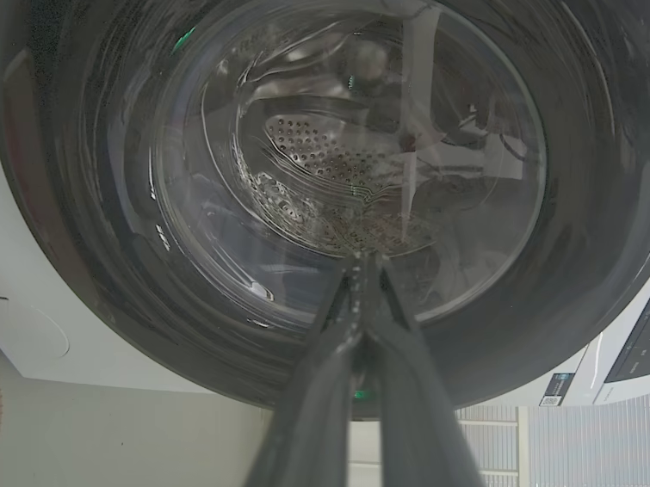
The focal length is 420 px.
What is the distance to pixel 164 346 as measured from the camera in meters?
0.424

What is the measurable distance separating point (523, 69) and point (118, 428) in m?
0.898

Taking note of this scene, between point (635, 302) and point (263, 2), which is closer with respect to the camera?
point (263, 2)

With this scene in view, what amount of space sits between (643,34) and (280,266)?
343mm

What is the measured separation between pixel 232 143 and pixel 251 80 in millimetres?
60

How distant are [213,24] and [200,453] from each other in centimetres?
112.0

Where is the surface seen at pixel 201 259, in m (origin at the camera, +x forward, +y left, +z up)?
(0.405, 0.112, -0.015)

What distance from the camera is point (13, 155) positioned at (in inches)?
13.06

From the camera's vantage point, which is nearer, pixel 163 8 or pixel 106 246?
pixel 163 8

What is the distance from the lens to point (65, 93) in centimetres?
30.3

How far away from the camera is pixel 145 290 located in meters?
0.396

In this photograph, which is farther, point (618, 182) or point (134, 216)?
point (134, 216)

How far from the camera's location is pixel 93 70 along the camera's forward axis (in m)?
0.295

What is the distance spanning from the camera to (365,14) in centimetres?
28.3

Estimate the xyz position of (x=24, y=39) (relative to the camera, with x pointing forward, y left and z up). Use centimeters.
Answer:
(28.5, 19.2, 13.1)

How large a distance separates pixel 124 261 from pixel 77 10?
194 mm

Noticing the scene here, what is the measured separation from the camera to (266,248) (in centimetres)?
42.9

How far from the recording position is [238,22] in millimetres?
291

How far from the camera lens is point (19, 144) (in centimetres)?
32.6

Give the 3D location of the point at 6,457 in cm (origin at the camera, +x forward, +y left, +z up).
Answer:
(60.3, 42.8, -28.9)

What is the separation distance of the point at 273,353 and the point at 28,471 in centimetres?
48.1
